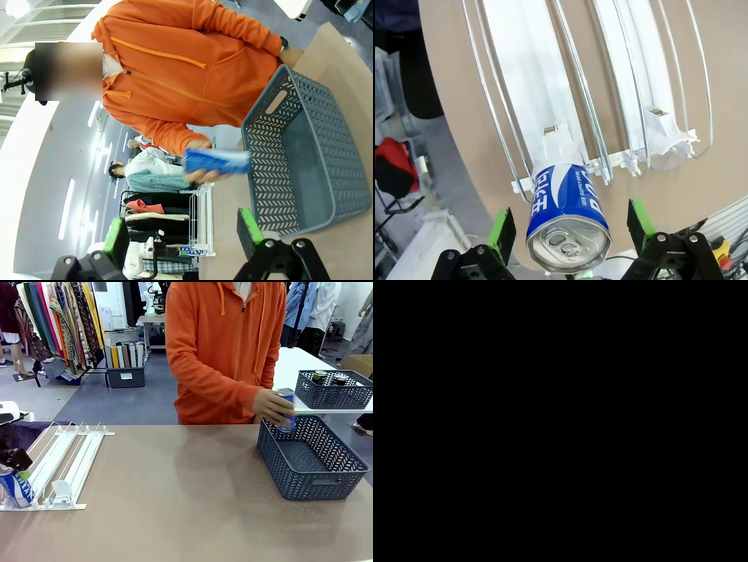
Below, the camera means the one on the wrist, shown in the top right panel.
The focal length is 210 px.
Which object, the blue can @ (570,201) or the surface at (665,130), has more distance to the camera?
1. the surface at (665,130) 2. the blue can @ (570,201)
1
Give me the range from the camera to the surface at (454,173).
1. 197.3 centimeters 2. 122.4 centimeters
2
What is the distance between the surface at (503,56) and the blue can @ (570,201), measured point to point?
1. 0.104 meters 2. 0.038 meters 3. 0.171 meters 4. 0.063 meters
3
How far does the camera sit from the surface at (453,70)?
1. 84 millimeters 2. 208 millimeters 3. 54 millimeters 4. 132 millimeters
2
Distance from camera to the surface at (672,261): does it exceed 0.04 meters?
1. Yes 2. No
1
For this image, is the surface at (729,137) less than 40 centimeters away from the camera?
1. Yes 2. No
1
